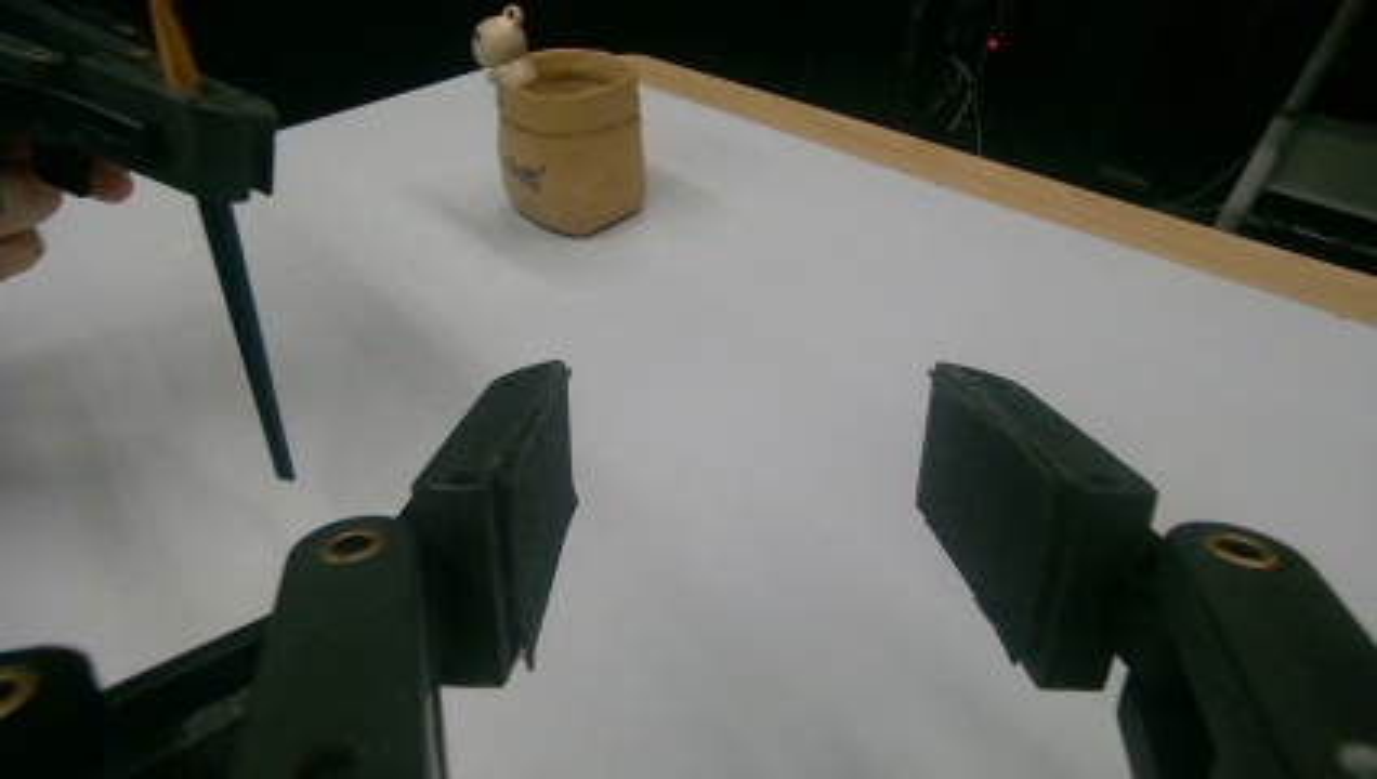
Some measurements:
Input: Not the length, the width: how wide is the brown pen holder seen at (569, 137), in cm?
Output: 7.4
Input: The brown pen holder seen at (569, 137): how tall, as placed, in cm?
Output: 7.5
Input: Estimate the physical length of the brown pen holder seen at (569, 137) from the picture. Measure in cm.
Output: 10.7
